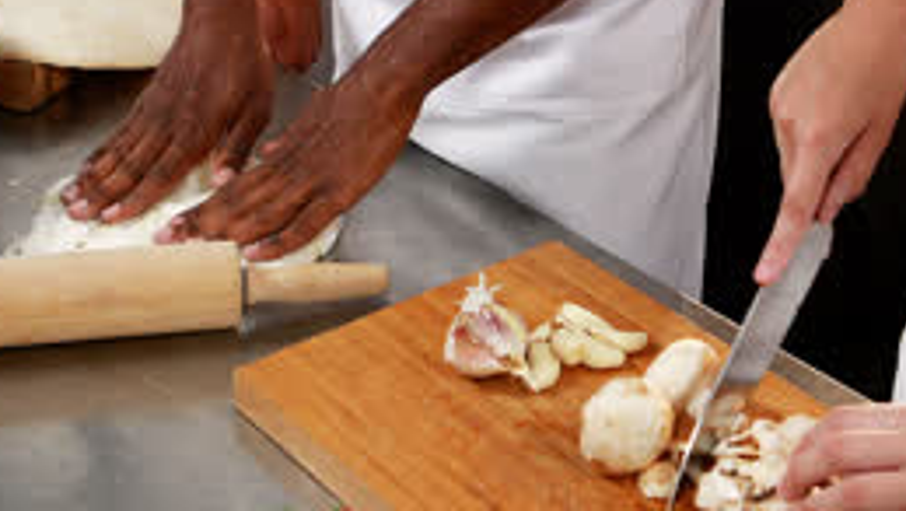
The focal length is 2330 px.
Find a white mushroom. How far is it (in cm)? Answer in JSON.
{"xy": [627, 425], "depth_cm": 127.1}
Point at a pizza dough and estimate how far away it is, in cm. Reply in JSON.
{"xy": [138, 229], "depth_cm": 149.8}
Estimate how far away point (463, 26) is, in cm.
159.5
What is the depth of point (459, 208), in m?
1.536
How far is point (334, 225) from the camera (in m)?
1.499
